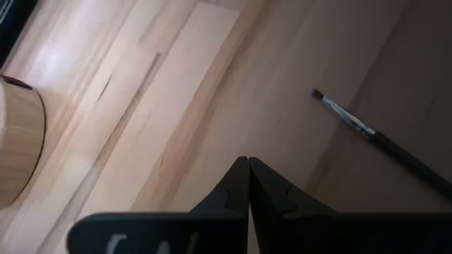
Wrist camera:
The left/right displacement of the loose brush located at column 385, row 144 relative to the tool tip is 2.6 inches right.
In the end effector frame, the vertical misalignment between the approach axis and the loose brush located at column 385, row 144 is 0.4 inches up.
